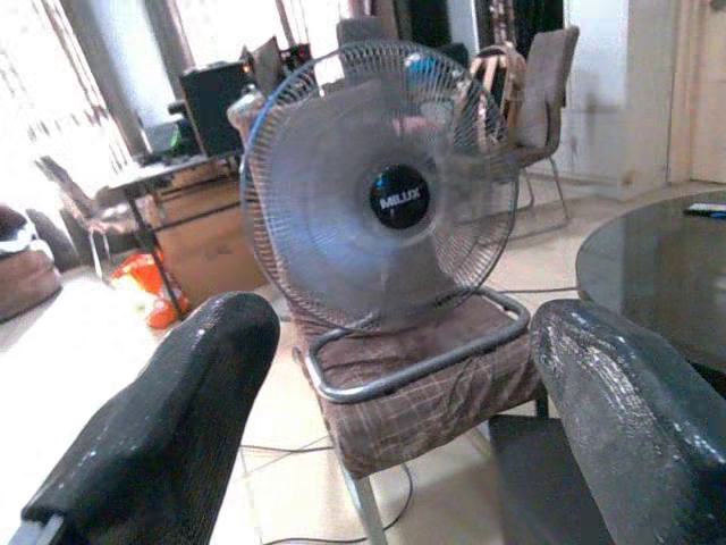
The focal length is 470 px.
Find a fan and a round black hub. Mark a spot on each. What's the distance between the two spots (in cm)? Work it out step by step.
Fan: pixel (380, 183), depth ≈ 68.8 cm
Round black hub: pixel (398, 199), depth ≈ 69.1 cm
Gap in the image plane ≈ 3.6 cm
Depth gap = 69.1 − 68.8 = 0.3 cm
Distance = √(gap in the image plane² + depth gap²) = √(3.6² + 0.3²) = 3.6 cm
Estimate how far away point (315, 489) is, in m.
1.114
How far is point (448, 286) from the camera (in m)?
0.803
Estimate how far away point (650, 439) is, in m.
0.065
